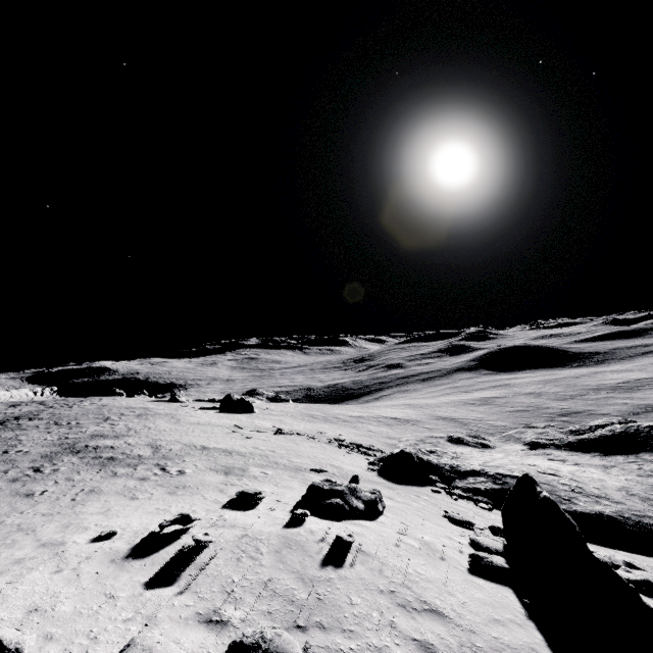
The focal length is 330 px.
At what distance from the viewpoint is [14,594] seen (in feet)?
19.4

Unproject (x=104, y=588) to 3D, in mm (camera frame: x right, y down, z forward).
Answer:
(-4368, 5151, 6426)

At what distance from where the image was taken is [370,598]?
6.77 metres

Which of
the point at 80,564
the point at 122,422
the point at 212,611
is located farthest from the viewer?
the point at 122,422

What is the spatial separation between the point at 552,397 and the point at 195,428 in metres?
70.2

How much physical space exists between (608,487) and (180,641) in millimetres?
26866

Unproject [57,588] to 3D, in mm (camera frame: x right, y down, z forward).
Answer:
(-5143, 5007, 6246)

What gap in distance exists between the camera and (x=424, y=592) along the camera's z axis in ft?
24.0

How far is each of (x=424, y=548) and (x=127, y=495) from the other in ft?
40.6

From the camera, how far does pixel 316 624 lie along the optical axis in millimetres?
5926

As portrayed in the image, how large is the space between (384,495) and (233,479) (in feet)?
25.1

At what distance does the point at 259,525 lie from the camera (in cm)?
963

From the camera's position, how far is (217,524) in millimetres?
9797

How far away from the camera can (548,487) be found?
2039cm

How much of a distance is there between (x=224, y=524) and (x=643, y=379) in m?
95.6

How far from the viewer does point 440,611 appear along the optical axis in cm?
677

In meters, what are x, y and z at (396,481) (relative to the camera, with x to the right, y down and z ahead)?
(4.57, 10.10, 21.33)

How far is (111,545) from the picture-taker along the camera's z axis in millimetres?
8227

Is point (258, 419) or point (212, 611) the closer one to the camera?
point (212, 611)

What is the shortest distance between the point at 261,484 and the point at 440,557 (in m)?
9.09

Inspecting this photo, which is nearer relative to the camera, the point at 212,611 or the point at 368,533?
the point at 212,611

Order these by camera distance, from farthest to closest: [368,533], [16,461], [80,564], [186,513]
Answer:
[16,461]
[368,533]
[186,513]
[80,564]

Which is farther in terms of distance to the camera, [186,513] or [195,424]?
[195,424]
